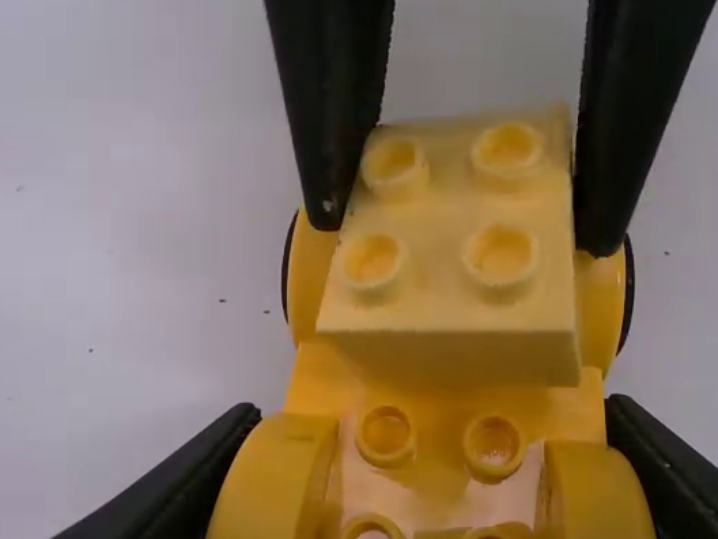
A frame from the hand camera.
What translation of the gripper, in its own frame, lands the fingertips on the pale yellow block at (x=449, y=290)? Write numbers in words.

Two millimetres to the right, then thirty-seven millimetres up, then twelve millimetres back

